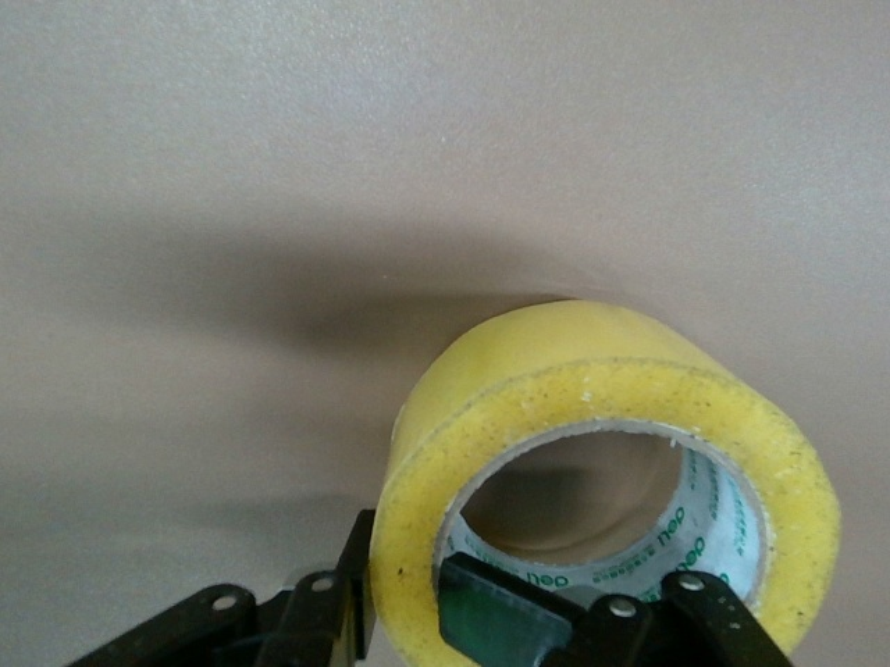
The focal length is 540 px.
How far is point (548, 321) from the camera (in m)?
0.14
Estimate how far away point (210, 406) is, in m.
0.15
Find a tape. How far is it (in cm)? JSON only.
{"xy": [545, 374], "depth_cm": 11.2}
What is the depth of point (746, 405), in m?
0.12
